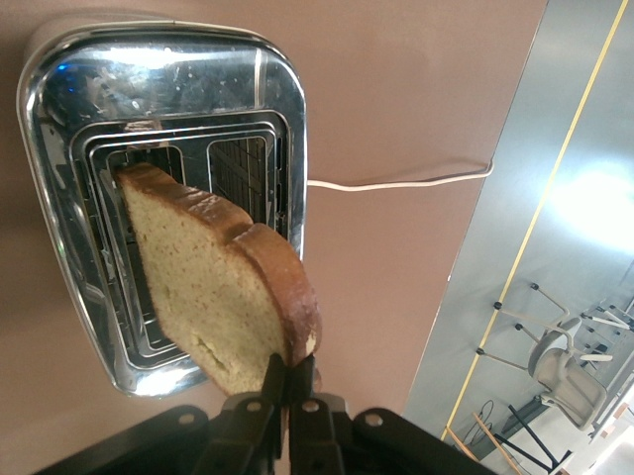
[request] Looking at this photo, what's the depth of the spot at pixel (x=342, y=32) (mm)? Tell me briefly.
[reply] Depth: 427mm.
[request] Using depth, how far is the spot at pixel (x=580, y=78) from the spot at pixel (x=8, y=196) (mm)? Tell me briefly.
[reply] Looks like 2858mm.
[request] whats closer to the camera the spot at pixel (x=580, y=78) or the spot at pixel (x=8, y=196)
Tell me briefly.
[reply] The spot at pixel (x=8, y=196), by the look of it.
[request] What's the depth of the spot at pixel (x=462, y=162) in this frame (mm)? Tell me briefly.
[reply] 648mm, roughly.
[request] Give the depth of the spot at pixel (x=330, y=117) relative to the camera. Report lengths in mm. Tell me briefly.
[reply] Roughly 469mm.
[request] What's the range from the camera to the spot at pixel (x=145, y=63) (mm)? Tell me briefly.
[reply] 183mm, roughly.
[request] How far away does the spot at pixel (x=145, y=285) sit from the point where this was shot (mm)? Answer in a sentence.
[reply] The spot at pixel (x=145, y=285) sits about 247mm away.
